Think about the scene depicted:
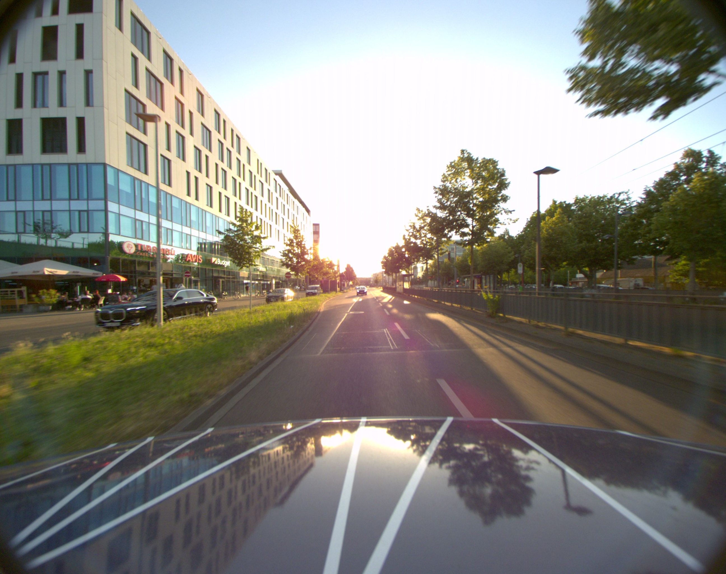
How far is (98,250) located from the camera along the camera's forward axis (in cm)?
1896

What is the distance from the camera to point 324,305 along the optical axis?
73.0 ft

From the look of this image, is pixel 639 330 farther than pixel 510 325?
No

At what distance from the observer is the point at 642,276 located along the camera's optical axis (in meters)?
48.4

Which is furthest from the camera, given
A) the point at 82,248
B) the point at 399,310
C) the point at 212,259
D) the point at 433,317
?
the point at 212,259

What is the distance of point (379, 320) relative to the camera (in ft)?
38.0

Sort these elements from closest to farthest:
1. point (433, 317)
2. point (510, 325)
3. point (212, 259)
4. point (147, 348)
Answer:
1. point (147, 348)
2. point (510, 325)
3. point (433, 317)
4. point (212, 259)

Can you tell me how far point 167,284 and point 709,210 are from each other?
40.1 m

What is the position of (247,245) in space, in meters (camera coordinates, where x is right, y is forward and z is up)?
(-5.80, 12.62, 2.19)

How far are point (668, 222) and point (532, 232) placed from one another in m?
34.6

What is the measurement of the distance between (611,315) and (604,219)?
1539 inches

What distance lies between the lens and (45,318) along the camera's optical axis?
1319 cm

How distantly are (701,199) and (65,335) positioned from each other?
28634 mm

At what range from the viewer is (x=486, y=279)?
3702 centimetres

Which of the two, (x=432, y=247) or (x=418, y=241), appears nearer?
(x=432, y=247)

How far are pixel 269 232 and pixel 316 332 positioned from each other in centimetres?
4624

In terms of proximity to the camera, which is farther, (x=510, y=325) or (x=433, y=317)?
(x=433, y=317)

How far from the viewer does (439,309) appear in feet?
48.7

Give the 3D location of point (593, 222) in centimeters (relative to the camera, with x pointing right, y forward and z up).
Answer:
(2723, 3035, 801)

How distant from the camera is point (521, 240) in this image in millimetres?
51218

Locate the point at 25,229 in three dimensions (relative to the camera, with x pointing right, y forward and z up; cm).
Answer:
(-2530, 1904, 451)

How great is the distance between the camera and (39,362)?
5.09m

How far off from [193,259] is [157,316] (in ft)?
70.1
